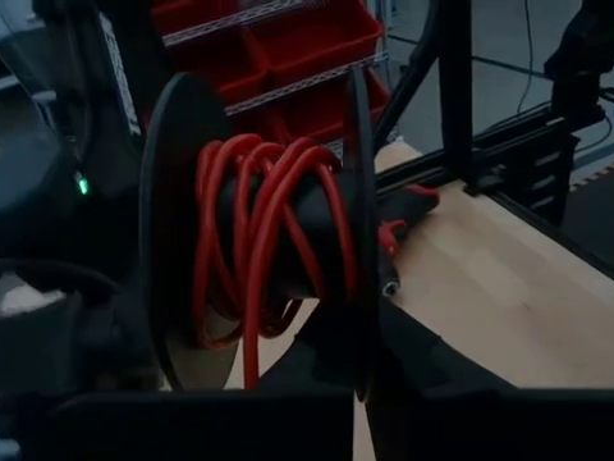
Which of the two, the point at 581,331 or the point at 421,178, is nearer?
the point at 581,331

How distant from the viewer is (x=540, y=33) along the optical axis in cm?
329.7

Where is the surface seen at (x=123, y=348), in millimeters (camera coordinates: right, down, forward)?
(-70, 45, 160)

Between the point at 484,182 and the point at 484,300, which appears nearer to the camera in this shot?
the point at 484,300

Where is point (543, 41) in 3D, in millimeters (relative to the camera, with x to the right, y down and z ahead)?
(1853, -1481, 3152)

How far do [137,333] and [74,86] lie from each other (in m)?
0.215

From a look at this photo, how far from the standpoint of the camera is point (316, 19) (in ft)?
6.319

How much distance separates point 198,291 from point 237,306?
10 millimetres

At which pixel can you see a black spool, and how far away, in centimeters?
(296, 259), 10.6 centimeters

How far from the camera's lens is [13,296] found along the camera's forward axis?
68.0 centimetres

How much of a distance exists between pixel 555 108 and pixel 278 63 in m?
1.432

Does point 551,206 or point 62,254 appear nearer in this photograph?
point 62,254

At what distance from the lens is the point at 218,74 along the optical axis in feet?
5.936

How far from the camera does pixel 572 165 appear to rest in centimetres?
69.4

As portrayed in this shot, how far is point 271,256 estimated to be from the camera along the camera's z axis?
104 mm

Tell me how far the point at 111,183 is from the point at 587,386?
416 millimetres

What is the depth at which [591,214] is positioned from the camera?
1.570 m

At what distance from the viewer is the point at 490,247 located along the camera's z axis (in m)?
0.509
